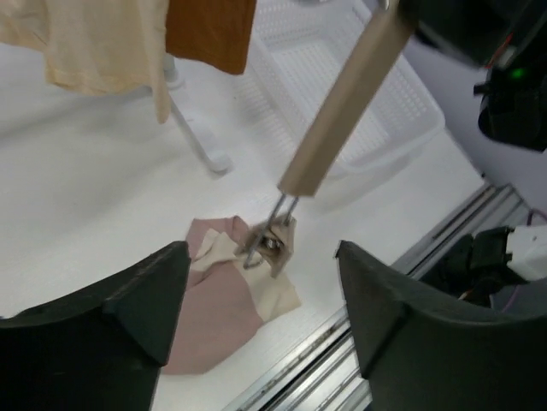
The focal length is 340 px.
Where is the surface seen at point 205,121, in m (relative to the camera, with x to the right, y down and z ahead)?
(-0.115, -0.145, 0.546)

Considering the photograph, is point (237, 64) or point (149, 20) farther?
point (237, 64)

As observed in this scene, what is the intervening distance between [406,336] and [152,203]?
1.529 ft

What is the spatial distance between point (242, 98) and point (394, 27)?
0.481 metres

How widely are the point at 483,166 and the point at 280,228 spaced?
75.5 cm

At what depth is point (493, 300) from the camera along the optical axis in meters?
0.621

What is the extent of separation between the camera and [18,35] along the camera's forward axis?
37.8 cm

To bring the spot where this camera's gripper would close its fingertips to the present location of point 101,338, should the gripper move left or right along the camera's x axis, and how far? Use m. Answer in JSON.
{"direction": "left", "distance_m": 0.034}

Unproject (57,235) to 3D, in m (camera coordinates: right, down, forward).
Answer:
(-0.288, 0.034, 0.437)

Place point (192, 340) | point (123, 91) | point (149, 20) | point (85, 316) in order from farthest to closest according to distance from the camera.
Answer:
1. point (192, 340)
2. point (123, 91)
3. point (149, 20)
4. point (85, 316)

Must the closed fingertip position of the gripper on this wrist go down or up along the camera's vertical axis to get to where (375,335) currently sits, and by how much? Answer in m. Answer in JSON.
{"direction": "down", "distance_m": 0.021}

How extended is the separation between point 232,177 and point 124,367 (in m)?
0.467

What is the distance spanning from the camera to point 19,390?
56 mm

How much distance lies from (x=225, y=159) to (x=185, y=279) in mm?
403

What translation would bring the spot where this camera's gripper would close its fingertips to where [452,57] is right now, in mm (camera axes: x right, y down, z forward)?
(108, -104, 42)

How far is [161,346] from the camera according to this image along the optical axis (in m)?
0.116

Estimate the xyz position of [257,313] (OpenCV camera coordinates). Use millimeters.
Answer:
(-27, 150, 486)

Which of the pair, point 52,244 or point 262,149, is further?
point 262,149

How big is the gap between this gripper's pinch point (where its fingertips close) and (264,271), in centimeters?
36.9

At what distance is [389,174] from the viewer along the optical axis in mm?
656

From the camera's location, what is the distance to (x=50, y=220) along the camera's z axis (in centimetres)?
44.0

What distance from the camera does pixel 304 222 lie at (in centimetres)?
56.0

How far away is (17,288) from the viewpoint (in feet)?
1.324

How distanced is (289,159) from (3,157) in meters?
0.417

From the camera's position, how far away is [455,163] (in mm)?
727

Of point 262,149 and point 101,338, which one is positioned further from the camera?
point 262,149

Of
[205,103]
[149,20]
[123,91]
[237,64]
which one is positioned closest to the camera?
[149,20]
